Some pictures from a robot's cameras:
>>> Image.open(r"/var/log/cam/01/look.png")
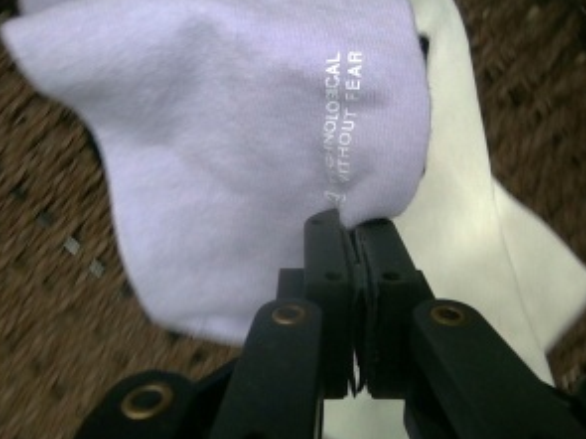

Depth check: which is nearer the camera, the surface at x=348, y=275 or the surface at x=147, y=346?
The surface at x=348, y=275

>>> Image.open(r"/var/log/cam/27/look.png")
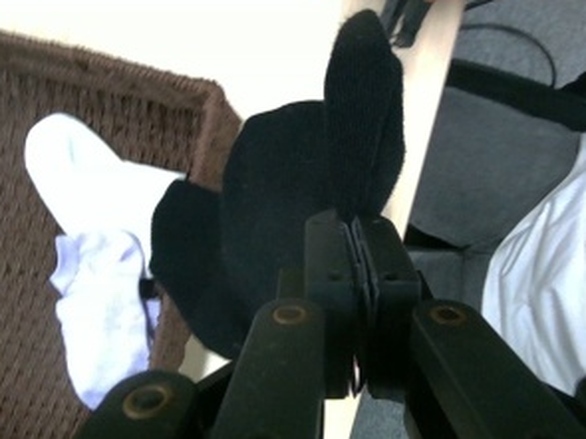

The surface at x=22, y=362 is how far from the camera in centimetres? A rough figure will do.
About 42 centimetres

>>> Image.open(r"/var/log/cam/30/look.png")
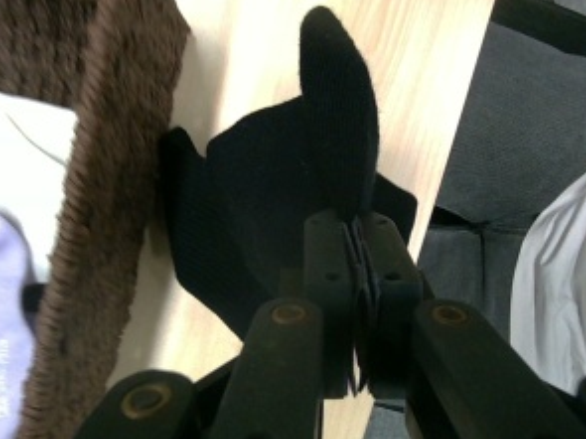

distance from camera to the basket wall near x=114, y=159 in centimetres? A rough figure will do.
About 18 centimetres

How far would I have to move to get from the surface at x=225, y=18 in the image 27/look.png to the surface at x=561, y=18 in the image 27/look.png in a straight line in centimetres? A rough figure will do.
About 105 centimetres

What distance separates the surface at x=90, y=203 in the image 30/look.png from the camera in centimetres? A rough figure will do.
About 16 centimetres

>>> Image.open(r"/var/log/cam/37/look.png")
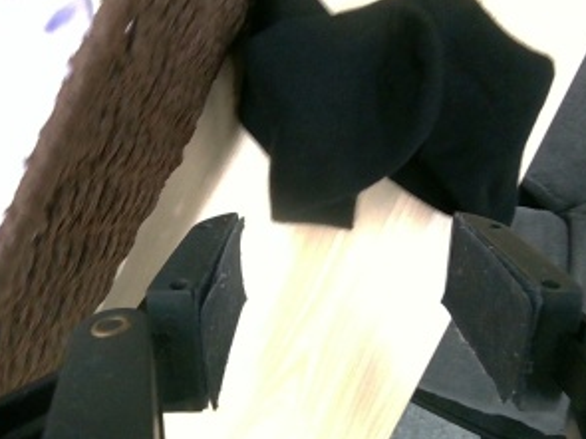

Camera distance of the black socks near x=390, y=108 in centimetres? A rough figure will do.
About 22 centimetres

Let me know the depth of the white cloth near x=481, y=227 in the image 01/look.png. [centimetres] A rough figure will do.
About 15 centimetres

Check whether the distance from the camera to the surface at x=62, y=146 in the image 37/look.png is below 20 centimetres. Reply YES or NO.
YES

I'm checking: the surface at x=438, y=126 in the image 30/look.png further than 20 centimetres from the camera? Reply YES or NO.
YES

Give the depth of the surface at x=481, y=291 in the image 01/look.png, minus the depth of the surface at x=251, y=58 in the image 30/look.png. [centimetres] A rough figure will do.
-11 centimetres

